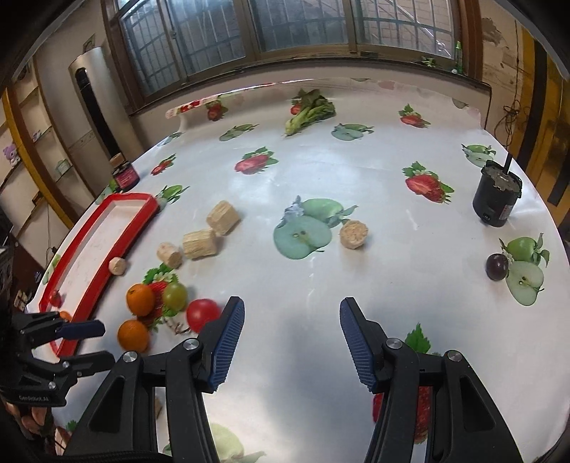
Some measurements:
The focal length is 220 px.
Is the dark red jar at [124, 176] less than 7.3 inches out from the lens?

No.

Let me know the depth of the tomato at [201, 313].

Around 6 inches.

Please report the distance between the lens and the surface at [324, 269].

Around 8 inches.

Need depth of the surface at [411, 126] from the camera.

Around 14 inches.

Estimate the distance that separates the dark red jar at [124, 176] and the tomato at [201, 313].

Around 17 inches.

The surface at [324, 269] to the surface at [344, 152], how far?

Around 9 inches.

